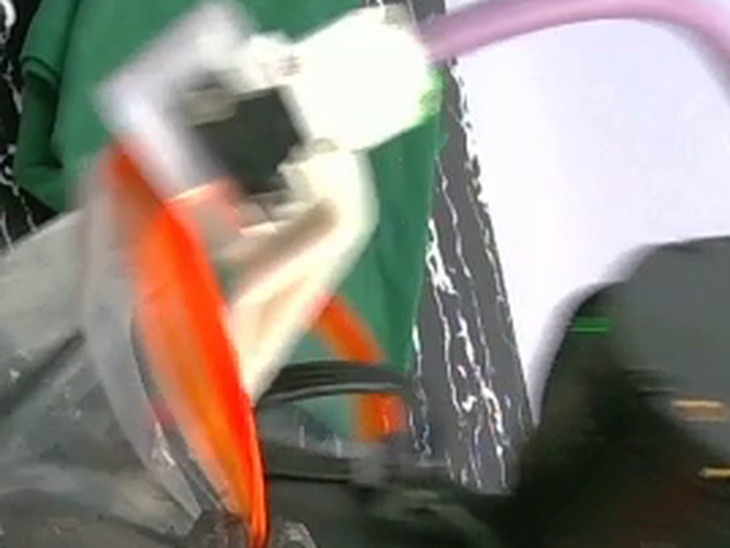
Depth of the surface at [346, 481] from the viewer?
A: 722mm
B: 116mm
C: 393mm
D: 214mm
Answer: D
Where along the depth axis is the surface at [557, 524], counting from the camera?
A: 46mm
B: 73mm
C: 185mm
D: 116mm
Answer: C
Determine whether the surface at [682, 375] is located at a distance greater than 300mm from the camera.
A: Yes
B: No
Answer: B
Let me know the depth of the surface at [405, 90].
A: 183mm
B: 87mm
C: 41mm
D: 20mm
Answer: A
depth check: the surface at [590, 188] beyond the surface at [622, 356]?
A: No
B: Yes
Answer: B
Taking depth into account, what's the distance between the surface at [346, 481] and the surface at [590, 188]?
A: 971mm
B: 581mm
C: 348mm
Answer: B
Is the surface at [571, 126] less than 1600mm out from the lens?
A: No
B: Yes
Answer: B
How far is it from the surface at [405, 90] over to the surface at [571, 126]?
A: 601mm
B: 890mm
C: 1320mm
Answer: A
